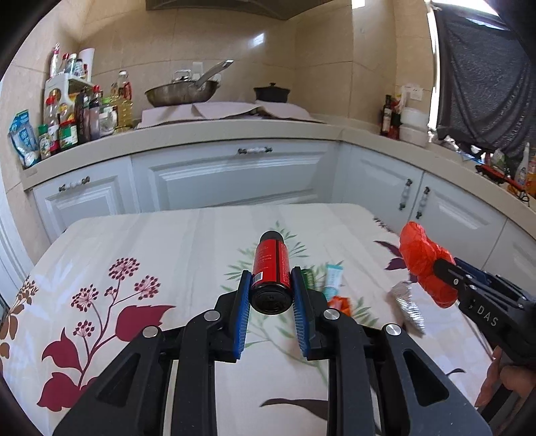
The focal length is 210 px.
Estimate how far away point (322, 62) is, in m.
0.847
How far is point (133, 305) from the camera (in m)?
0.199
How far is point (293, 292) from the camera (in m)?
0.102
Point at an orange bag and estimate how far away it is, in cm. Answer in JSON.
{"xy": [419, 253], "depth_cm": 15.9}
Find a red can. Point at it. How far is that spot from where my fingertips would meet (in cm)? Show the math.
Where the fingertips would meet: at (270, 279), depth ~ 13.1 cm
Red can: at (270, 294), depth ~ 10.0 cm
Ahead = object depth - fingertip depth = 10.0 - 13.1 = -3.1 cm
Right of the fingertips ~ 0.0 cm
Down from the fingertips ~ 0.0 cm
Straight-line distance = sqrt(ahead**2 + right**2 + down**2) = sqrt((-3.1)**2 + 0.0**2 + 0.0**2) = 3.1 cm
